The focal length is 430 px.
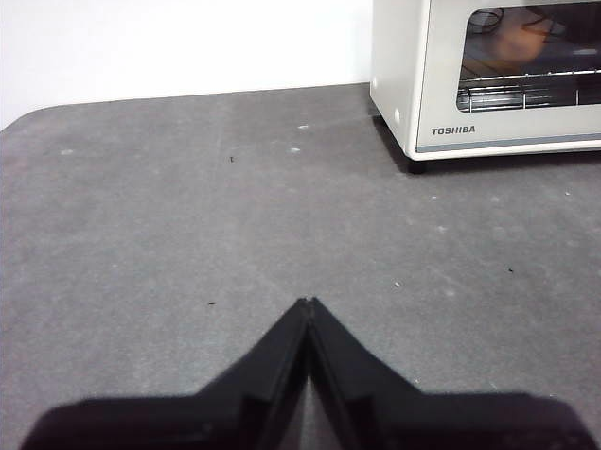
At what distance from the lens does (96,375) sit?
256 millimetres

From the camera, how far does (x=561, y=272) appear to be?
30.7 centimetres

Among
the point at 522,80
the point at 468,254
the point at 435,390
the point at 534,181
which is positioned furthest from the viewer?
the point at 534,181

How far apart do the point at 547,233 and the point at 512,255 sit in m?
0.048

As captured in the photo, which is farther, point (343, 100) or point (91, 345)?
point (343, 100)

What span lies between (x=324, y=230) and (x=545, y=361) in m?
0.188

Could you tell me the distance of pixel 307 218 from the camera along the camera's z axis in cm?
38.7

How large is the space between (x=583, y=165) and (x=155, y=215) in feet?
1.413

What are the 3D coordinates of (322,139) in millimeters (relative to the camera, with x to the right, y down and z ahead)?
(27, -108, 539)

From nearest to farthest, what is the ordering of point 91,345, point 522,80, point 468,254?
point 91,345 < point 468,254 < point 522,80

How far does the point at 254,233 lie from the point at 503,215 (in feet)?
0.712

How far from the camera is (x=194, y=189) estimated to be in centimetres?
44.4

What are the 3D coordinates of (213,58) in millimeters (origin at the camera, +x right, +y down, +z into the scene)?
(-142, -273, 707)

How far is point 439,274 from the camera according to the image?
31.3 centimetres

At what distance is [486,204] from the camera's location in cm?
39.0

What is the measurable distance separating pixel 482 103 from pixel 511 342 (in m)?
0.227

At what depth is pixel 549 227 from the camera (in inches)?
13.94

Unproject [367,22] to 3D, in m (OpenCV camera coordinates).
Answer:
(0.109, -0.328, 0.696)

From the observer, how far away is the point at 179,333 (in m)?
0.280

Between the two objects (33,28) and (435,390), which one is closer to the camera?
(435,390)

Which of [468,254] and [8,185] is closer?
[468,254]

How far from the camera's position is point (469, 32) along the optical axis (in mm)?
354

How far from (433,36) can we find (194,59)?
1.522ft
